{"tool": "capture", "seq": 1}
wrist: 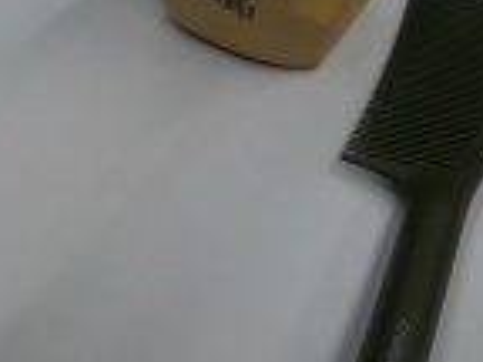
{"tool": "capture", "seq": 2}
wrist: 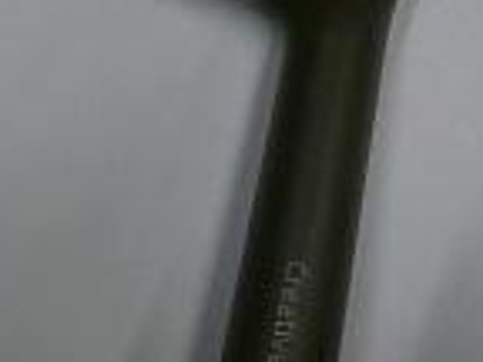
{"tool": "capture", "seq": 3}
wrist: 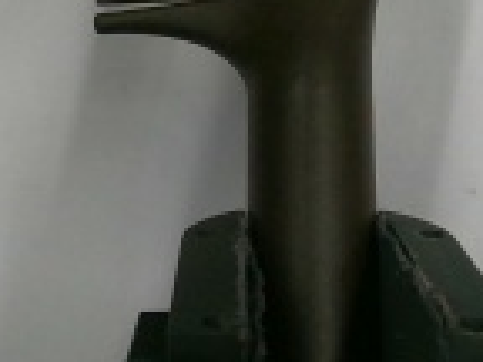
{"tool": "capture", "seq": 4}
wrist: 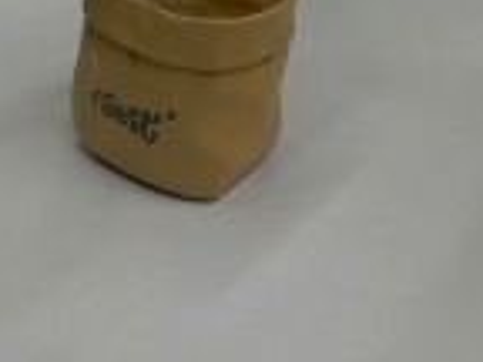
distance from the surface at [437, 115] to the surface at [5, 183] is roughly 210 mm
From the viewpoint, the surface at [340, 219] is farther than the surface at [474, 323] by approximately 39 mm.
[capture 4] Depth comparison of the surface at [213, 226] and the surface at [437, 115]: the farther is the surface at [437, 115].
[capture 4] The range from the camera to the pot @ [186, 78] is 255 mm.
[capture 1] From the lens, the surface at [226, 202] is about 248 mm away.
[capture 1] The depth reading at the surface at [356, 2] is 279 mm.
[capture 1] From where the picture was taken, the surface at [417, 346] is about 194 mm away.
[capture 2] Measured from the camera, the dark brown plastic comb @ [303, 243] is 118 mm away.
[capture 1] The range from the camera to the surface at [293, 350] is 215 mm.
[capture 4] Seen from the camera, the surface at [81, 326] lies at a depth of 233 mm.
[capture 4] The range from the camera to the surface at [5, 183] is 287 mm.
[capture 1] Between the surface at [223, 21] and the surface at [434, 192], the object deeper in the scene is the surface at [223, 21].
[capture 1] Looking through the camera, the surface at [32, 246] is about 240 mm away.
